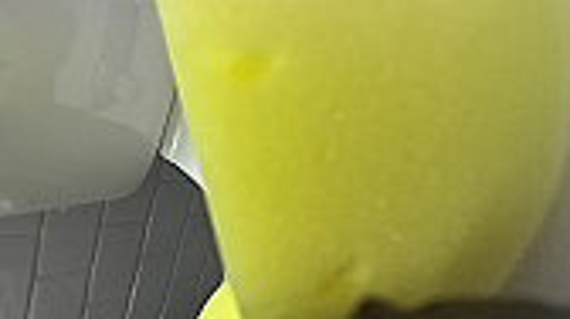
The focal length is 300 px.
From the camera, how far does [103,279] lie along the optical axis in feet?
1.62

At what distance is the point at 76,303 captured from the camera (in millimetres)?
478

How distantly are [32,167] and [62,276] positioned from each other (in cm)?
27.2

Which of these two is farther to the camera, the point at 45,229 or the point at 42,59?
the point at 45,229

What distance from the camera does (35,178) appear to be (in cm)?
27.1

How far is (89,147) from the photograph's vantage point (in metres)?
0.29

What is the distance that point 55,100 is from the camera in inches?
10.11

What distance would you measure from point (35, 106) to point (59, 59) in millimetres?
45

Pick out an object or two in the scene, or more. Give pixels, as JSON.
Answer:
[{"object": "sponge", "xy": [374, 154]}]

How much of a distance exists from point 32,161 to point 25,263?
24.4 cm

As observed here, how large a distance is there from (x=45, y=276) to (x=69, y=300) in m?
0.06

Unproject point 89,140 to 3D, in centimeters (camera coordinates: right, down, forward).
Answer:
(-18.1, -2.1, 28.6)

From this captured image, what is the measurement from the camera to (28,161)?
0.26 m

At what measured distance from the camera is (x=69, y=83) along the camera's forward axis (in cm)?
25.9

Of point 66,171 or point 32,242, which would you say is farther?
point 32,242

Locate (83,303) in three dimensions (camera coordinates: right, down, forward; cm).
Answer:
(-32.0, 23.4, 48.6)

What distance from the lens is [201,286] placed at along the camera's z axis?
25.95 inches
